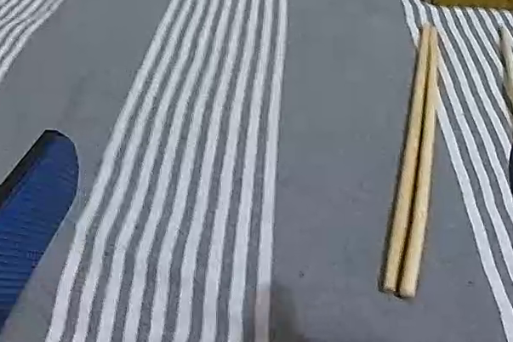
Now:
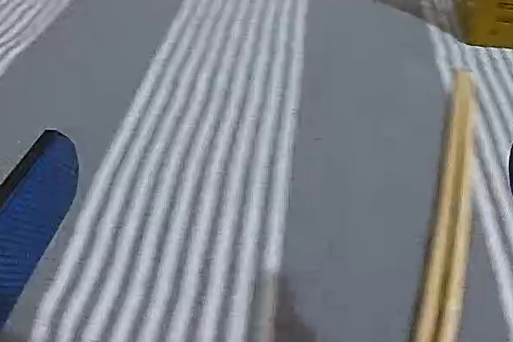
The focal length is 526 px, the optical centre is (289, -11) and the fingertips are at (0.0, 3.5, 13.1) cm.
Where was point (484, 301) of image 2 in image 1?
[450, 206]
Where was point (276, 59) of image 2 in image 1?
[262, 37]
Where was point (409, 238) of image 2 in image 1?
[384, 159]
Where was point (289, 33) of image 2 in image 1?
[273, 12]
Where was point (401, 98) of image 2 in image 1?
[374, 52]
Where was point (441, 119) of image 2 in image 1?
[410, 67]
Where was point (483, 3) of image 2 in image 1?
out of view
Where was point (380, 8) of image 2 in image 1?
out of view
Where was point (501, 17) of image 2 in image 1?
out of view
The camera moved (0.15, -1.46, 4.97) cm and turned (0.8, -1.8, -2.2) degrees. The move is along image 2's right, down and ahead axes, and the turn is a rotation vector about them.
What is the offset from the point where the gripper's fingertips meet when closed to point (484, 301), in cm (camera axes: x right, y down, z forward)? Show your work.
Same point in image 1: (450, 206)
Lens distortion: too large to triangulate
Estimated depth ≈ 16.7 cm
Right of the camera ≈ 7.5 cm
Down from the camera ≈ 12.1 cm
Offset = (right, down, depth) - fingertips = (7.5, 12.1, 16.7) - (0.0, 3.5, 13.1) = (7.5, 8.6, 3.6) cm
Between the fingers? no
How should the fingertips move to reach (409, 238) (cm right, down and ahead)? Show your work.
Same point in image 1: (384, 159)
Lens distortion: too large to triangulate
Estimated depth ≈ 20.0 cm
Right of the camera ≈ 5.1 cm
Down from the camera ≈ 10.5 cm
Offset = (right, down, depth) - fingertips = (5.1, 10.5, 20.0) - (0.0, 3.5, 13.1) = (5.1, 7.0, 6.9) cm
Between the fingers? no
